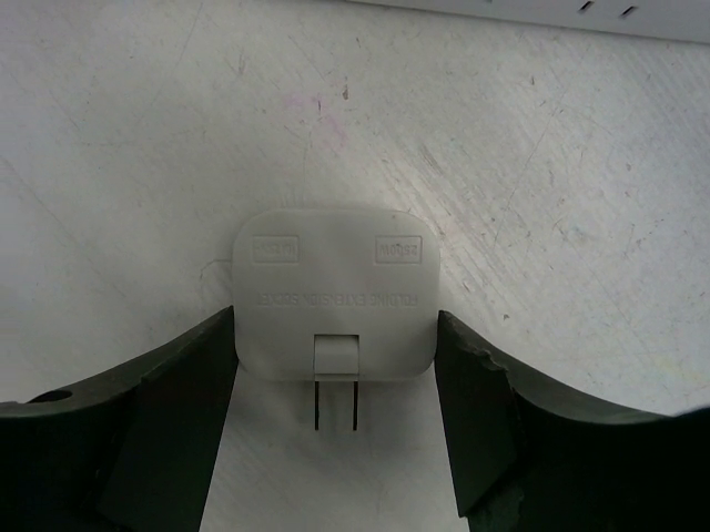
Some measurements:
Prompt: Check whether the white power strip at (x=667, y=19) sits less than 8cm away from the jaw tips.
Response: nope

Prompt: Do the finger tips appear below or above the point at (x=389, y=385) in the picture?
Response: above

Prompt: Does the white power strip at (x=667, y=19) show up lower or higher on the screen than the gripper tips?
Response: higher

